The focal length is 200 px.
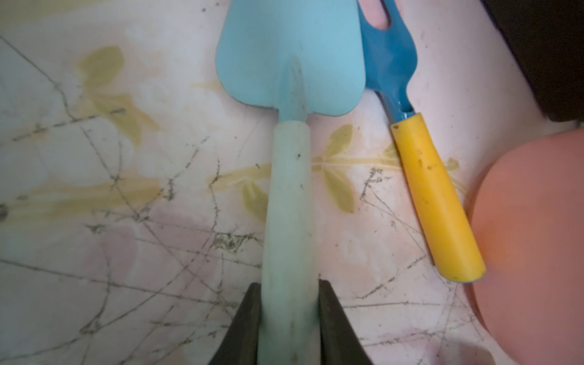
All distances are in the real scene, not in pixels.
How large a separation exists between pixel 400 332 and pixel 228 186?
0.451ft

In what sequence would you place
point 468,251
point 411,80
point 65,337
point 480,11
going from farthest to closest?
point 480,11, point 411,80, point 468,251, point 65,337

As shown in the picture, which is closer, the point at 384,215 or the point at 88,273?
the point at 88,273

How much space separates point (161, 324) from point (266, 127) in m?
0.09

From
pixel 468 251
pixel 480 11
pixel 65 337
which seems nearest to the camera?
pixel 65 337

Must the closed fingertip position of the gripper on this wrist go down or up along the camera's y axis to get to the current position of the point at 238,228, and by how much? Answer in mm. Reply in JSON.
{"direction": "up", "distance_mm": 28}

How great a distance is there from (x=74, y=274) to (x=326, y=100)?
0.417 ft

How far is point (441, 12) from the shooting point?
0.536 ft

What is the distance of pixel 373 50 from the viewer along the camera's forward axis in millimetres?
126

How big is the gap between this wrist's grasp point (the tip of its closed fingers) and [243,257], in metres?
0.03

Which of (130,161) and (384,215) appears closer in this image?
(130,161)

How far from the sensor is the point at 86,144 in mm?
79

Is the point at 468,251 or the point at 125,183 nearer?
the point at 125,183

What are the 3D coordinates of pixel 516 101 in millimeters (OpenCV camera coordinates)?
(221, -69, 197)

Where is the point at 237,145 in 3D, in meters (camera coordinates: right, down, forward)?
(-0.025, -0.015, 0.100)

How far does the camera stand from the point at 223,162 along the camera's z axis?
0.10m

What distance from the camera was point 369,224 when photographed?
12.6cm

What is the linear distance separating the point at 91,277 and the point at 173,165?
0.05 metres

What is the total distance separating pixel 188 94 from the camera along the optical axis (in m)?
0.09

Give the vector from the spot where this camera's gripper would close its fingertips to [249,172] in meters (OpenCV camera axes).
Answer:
(-0.019, -0.053, 0.006)

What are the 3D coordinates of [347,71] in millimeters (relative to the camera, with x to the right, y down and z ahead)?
(33, -55, 113)

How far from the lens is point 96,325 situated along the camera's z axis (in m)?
0.08

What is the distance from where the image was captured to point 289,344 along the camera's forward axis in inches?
2.59

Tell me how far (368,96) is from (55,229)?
0.16 meters

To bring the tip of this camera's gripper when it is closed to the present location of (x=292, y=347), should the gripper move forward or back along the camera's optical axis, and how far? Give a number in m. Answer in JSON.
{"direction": "back", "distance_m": 0.030}

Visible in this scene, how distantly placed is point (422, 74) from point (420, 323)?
164mm

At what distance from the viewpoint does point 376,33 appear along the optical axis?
0.13 m
